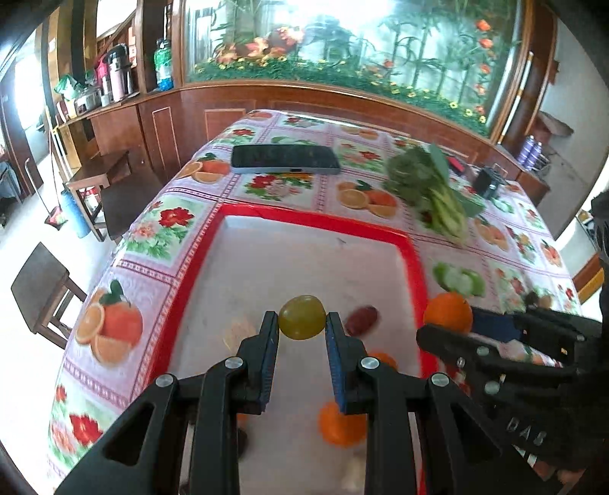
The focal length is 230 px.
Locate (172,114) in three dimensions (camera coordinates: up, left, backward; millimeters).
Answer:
(770, 691, -945)

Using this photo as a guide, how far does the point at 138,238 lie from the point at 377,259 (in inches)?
10.25

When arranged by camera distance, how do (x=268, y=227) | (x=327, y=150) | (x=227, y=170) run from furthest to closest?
(x=327, y=150), (x=227, y=170), (x=268, y=227)

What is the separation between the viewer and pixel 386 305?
206mm

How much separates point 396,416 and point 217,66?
1.347 m

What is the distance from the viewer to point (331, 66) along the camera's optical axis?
2.813 ft

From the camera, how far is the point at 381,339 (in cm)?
18.5

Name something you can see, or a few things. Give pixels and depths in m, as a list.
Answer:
- yellow-green fruit (302,316): 0.115 m
- dark red fruit (362,316): 0.179 m
- red-rimmed tray (320,223): 0.235 m
- black phone (284,158): 0.329 m

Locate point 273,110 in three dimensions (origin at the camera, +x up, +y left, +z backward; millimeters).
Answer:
(351, 67, -481)

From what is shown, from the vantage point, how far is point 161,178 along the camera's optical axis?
1.196 m

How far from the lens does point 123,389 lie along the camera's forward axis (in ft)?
0.407

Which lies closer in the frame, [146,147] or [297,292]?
[297,292]

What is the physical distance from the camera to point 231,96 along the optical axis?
92.0cm

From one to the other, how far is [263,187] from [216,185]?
0.064 m

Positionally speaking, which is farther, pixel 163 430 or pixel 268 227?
pixel 268 227

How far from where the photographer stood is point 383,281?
0.222m

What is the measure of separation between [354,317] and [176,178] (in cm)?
29.6

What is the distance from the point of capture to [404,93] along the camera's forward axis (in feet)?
2.914
